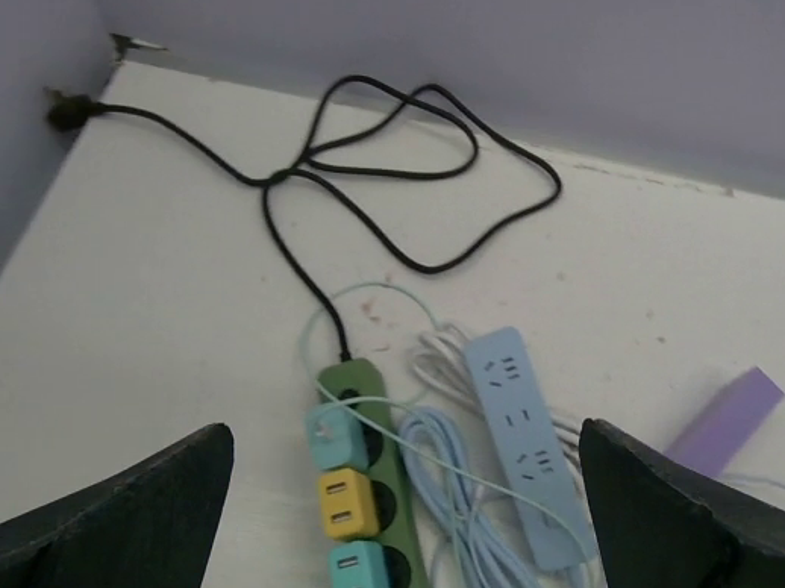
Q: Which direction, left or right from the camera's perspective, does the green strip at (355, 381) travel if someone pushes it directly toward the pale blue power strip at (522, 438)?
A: right
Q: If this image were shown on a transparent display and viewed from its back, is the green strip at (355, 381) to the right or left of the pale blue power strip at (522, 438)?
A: right
